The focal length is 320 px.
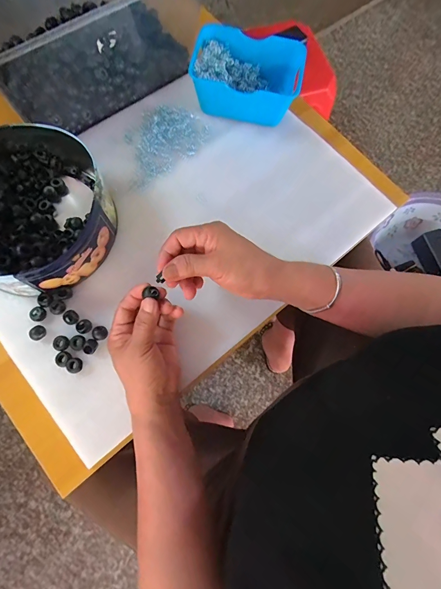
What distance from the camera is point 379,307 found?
0.343 meters

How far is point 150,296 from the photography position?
1.099 ft

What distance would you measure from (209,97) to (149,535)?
0.524 metres

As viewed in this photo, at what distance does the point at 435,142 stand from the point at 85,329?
1.298 meters

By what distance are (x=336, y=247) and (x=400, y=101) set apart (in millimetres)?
1019

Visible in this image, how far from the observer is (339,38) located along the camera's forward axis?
3.801 feet

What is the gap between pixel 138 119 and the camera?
18.68 inches

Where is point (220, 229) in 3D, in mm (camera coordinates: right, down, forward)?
(0, -66, 328)

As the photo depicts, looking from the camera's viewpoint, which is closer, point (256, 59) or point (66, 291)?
point (66, 291)

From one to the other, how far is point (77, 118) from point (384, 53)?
1.210 metres

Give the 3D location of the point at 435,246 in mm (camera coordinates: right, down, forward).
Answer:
(489, -109, 737)

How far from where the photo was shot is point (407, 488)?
175mm

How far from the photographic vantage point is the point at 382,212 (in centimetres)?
45.6

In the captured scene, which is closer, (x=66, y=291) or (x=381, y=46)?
(x=66, y=291)

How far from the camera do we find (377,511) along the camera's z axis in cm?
17.8

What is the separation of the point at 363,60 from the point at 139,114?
3.542ft

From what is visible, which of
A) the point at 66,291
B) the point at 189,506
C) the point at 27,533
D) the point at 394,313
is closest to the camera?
the point at 189,506

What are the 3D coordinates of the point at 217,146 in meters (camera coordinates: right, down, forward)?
(-0.005, -0.217, 0.475)

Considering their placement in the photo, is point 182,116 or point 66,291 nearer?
point 66,291

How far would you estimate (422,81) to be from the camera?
1.140 m

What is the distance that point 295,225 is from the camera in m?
0.467

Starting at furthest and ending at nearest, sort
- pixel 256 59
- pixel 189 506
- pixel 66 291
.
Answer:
pixel 256 59 > pixel 66 291 > pixel 189 506

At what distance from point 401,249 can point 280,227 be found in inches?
18.66
